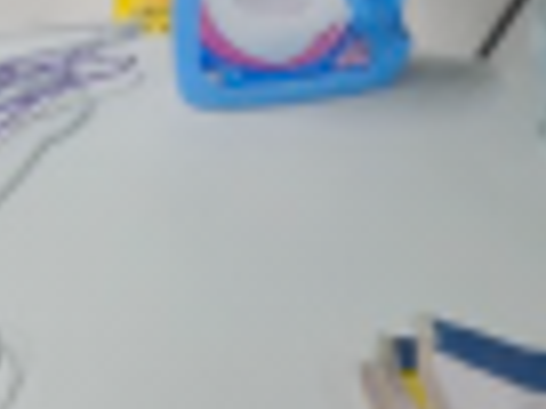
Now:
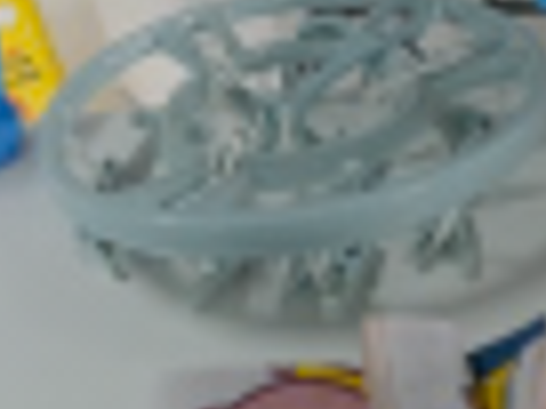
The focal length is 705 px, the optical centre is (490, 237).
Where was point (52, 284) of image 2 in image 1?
out of view
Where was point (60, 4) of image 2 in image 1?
out of view
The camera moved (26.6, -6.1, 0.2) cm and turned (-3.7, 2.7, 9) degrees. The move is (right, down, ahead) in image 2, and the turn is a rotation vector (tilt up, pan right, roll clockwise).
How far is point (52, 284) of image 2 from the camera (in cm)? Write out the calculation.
Match in image 1: out of view, so can't triangulate
Depth by eye ~ 34.7 cm
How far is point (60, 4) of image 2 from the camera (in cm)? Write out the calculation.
Match in image 1: out of view, so can't triangulate
Depth by eye ~ 138.2 cm
